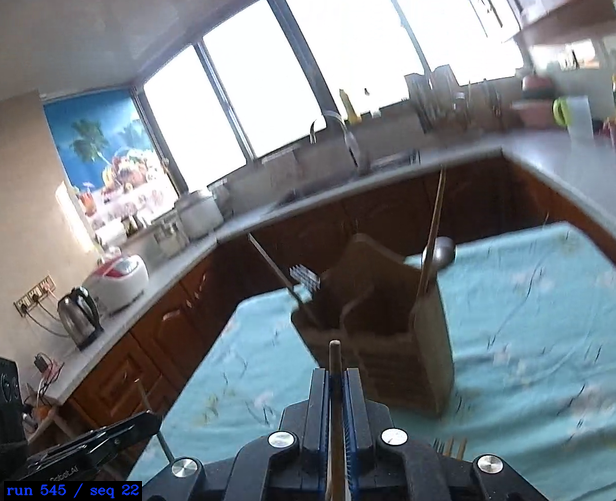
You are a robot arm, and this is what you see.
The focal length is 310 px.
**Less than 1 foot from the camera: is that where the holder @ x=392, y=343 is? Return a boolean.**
True

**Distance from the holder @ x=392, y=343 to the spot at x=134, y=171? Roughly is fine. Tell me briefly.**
Estimated: 8 feet.

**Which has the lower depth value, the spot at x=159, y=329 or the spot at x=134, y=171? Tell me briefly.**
The spot at x=159, y=329 is closer.

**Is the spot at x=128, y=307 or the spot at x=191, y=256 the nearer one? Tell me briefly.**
The spot at x=128, y=307 is closer to the camera.

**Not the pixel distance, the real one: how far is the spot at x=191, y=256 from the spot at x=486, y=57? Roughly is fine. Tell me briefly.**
approx 7 feet

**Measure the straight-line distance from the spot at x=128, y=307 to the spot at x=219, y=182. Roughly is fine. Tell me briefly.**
That's roughly 4 feet.

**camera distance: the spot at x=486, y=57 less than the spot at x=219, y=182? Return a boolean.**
True

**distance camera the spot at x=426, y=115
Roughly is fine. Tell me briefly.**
Around 5 feet.

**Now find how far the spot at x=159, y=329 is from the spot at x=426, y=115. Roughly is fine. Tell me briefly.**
They're about 5 feet apart.

